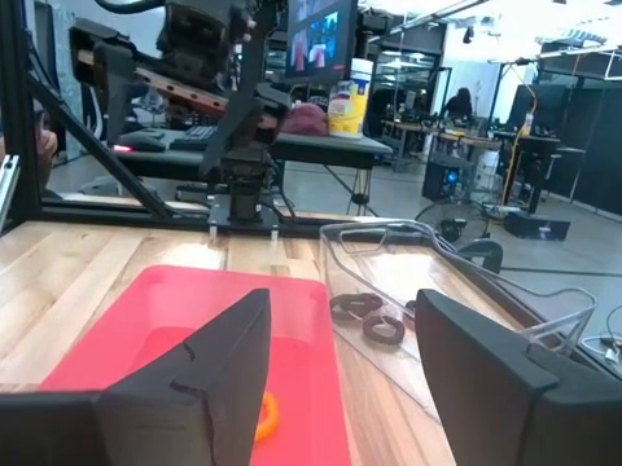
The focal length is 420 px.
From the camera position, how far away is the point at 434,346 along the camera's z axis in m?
0.09

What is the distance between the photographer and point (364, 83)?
3.767ft

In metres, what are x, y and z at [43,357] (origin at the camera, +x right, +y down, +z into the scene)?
(-0.245, 0.114, 0.376)

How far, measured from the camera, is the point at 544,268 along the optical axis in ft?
10.87

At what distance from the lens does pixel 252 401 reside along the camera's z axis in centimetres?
8.1

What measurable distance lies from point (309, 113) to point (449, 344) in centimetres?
112.6

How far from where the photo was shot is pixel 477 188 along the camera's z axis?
176.67 inches

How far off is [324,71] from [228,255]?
26.44 inches

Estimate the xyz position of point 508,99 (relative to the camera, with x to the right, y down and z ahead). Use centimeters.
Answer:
(233.9, -158.7, 495.6)

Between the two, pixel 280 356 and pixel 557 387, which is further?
pixel 280 356

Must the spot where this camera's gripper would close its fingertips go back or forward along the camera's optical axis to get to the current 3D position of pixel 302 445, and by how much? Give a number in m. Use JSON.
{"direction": "forward", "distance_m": 0.212}

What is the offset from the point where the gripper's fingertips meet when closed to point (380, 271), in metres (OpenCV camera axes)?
(0.101, 0.042, 0.562)

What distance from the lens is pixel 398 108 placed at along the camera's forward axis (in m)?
5.32

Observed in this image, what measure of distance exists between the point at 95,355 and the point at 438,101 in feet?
18.23

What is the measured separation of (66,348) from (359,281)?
1.243ft

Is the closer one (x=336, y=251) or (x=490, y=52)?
(x=336, y=251)

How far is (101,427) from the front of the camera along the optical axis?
0.03 metres

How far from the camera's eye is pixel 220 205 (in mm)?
811

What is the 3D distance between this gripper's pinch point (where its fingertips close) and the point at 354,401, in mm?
299

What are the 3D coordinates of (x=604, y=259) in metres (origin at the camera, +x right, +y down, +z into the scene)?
(2.614, 0.237, 3.715)

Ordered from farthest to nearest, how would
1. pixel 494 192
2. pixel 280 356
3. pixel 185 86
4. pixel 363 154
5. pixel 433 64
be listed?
pixel 433 64 > pixel 494 192 > pixel 363 154 > pixel 280 356 > pixel 185 86

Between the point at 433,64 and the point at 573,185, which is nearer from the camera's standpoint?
the point at 573,185

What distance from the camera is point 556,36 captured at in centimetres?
479.9

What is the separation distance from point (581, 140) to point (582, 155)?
164 millimetres

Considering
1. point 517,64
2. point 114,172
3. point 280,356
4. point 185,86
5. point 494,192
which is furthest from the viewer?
point 517,64

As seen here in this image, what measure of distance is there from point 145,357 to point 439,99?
18.025 feet

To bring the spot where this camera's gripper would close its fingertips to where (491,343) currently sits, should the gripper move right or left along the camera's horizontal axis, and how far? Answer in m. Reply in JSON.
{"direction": "right", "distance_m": 0.022}
